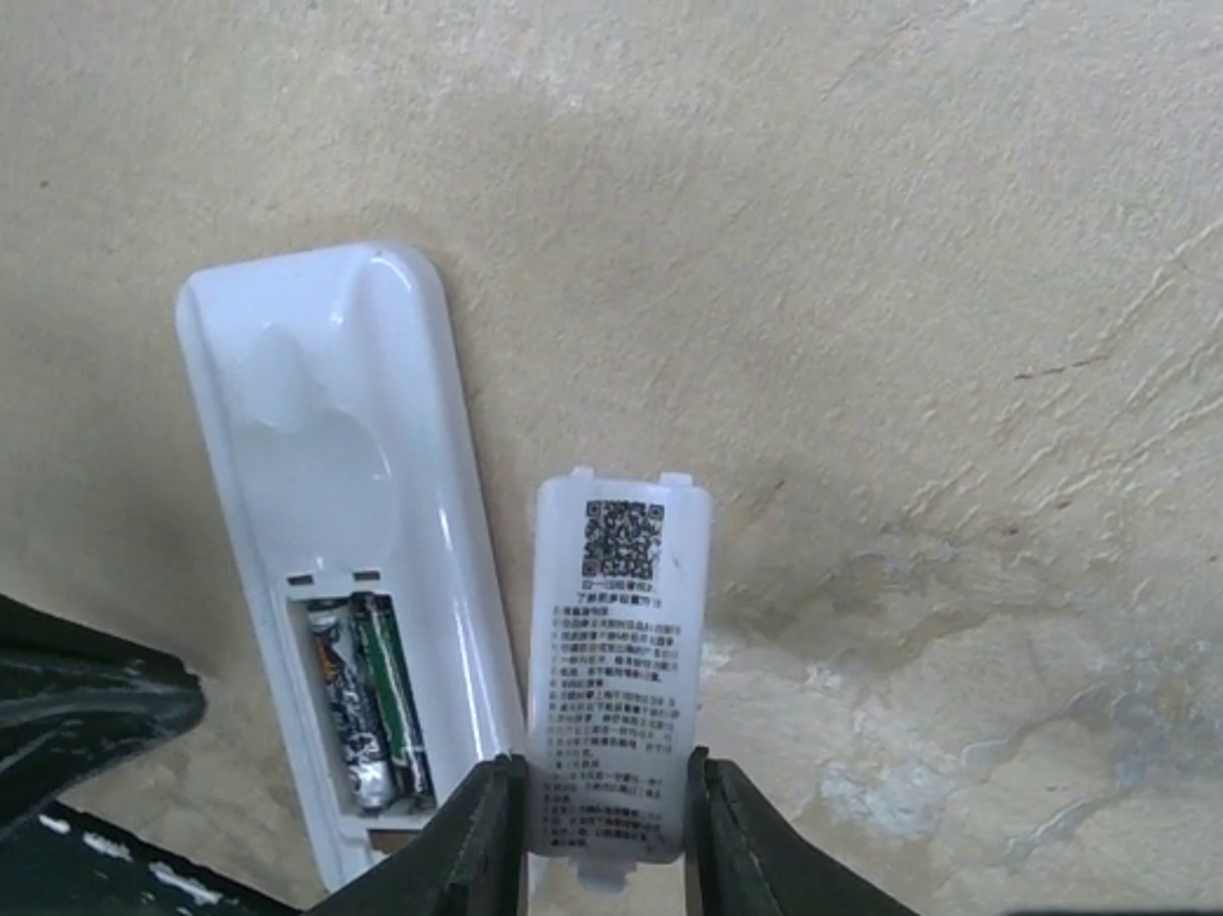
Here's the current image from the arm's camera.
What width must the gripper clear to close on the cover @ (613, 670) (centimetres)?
2.4 cm.
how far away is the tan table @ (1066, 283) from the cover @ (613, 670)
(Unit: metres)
0.094 m.
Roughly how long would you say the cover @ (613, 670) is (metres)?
0.056 m.
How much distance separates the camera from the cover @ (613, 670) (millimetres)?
143 mm.
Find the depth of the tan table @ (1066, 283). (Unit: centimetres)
15.9 cm.
